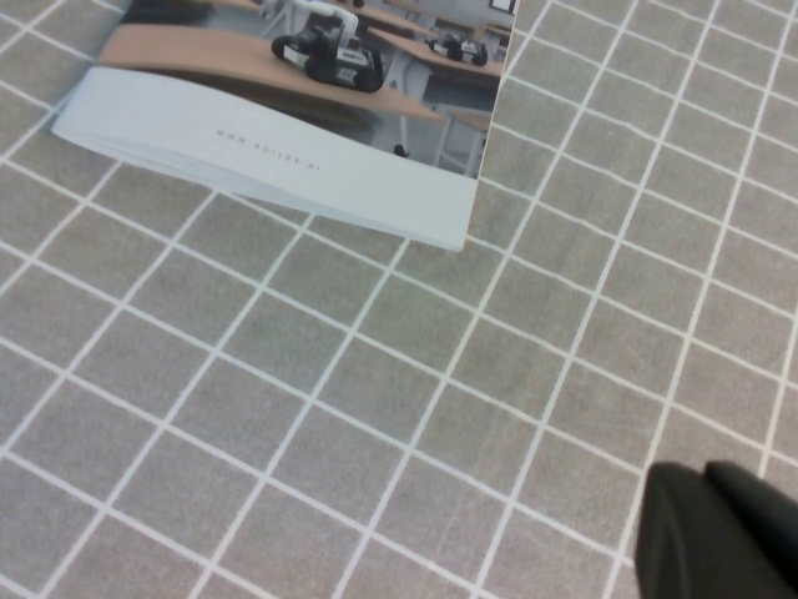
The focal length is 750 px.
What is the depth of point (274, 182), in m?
0.374
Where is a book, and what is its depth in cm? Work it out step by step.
Position in the image: (344, 111)
Edges: (113, 33), (489, 128)
Apparent size = sqrt((489 - 113)**2 + (128 - 33)**2) = 388 px
Real size ~ 20.7 cm
Distance = focal length * real size / apparent size = 750 * 20.7 / 388 = 40.0 cm
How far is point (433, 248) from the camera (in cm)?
37.8
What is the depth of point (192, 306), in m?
0.345
